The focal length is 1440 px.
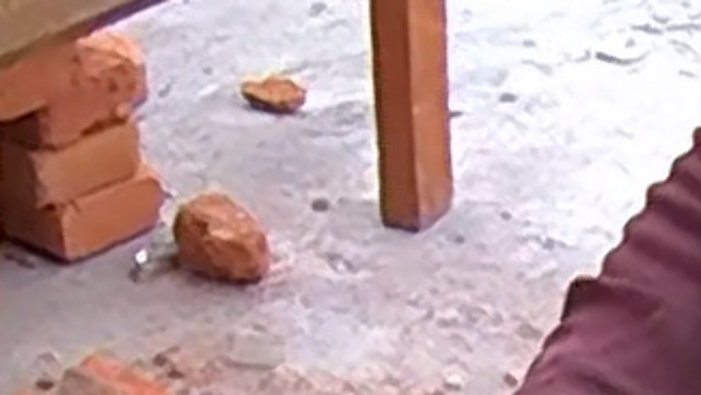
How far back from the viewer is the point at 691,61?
57.82 inches

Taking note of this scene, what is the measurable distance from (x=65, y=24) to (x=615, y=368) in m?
0.423

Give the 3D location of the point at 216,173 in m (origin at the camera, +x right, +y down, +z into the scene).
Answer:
(-0.121, -0.021, 1.298)

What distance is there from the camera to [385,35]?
1112mm

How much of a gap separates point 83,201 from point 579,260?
0.386m

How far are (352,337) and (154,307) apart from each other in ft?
0.496

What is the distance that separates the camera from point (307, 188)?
4.159 ft

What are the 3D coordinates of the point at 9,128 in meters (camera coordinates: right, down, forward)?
(-0.247, -0.050, 1.031)

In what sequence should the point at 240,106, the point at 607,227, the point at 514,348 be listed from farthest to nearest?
the point at 240,106 > the point at 607,227 > the point at 514,348

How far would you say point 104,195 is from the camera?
113.4cm

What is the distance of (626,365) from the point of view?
0.371 metres

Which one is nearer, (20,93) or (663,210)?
(663,210)

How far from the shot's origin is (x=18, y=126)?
41.07 inches

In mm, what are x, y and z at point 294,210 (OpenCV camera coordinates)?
(-48, 11, 1232)

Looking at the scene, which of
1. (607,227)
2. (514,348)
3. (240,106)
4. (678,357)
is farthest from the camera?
(240,106)

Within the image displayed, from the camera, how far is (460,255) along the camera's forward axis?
1122 mm

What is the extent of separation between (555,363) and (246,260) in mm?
686

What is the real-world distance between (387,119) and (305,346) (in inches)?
8.55

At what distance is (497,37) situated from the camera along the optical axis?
1.550 meters

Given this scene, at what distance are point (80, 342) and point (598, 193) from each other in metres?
0.445

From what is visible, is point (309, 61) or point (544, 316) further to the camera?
point (309, 61)

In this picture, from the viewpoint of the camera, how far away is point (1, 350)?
1.010 metres

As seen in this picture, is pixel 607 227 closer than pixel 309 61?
Yes
